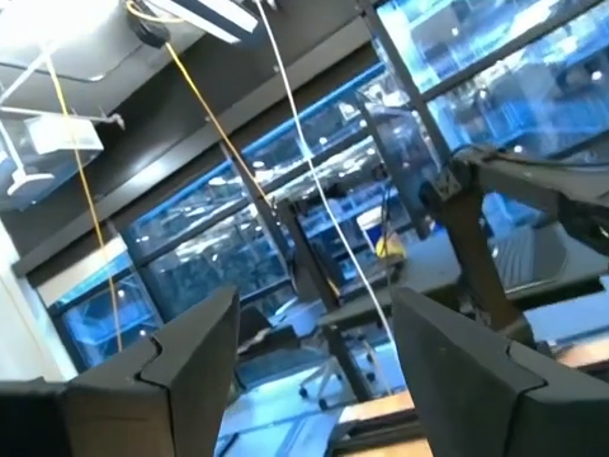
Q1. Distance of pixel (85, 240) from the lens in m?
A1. Roughly 4.2 metres

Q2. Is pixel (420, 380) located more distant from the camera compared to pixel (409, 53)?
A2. No

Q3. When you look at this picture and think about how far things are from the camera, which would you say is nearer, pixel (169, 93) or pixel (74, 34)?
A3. Pixel (74, 34)

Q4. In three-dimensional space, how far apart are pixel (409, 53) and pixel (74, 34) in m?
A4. Roughly 2.3 metres

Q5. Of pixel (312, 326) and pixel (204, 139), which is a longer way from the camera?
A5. Pixel (204, 139)

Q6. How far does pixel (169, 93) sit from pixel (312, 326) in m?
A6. Roughly 2.5 metres

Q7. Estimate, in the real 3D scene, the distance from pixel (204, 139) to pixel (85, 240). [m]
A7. Roughly 1.9 metres

